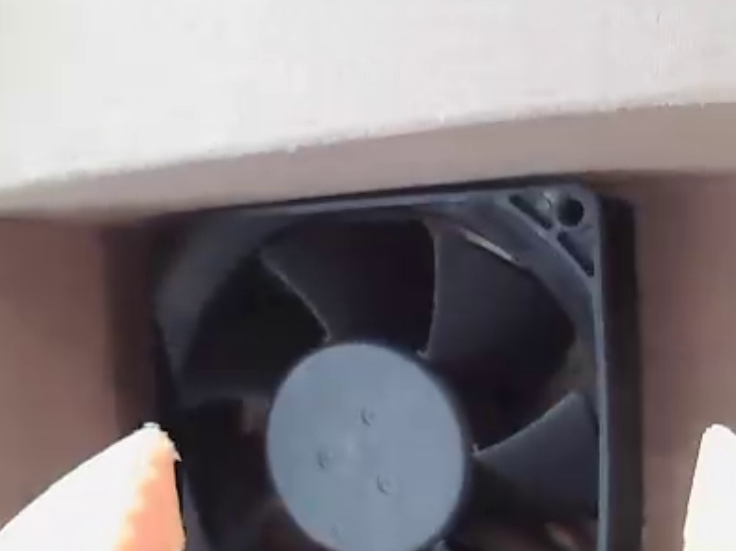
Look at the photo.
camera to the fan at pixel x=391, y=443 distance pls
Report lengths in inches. ~7.2 in.
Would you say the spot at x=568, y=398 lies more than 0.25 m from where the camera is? No.
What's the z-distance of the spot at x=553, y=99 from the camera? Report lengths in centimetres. ~11.3 cm.
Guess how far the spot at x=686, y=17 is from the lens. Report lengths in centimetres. ~10.5 cm.
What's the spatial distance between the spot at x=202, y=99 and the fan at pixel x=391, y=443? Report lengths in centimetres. ~7.8 cm.
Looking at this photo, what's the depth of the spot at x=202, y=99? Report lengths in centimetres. ~13.1 cm.
